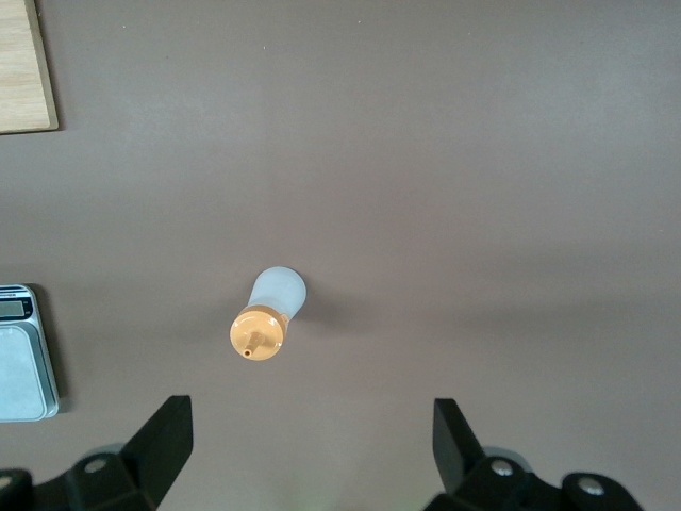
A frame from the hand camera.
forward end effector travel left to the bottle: 298 millimeters.
